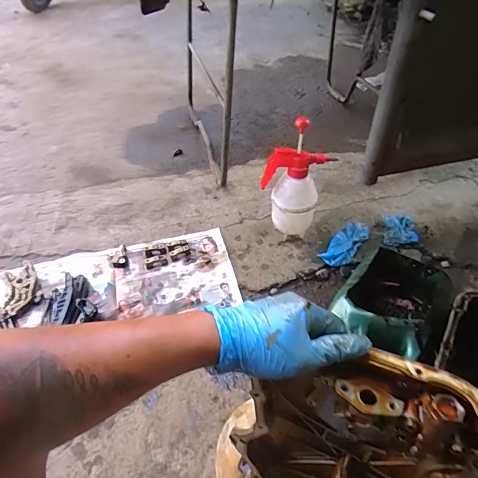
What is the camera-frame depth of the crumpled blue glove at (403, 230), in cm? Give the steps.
Edges: (382, 239), (420, 239)
True span across the line of sight ≈ 10.2 cm
Span in the image = 420 - 382 = 38 px
Focal length ≈ 380 px
Distance from the camera = focal length · true span / span in the image = 380 · 10.2 / 38 = 102.0 cm
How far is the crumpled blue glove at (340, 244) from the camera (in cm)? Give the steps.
Edges: (363, 224), (328, 265)
True span across the line of sight ≈ 14.4 cm
Span in the image = √((363 - 328)² + (265 - 224)²) = 54 px
Distance from the camera = focal length · true span / span in the image = 380 · 14.4 / 54 = 101.3 cm
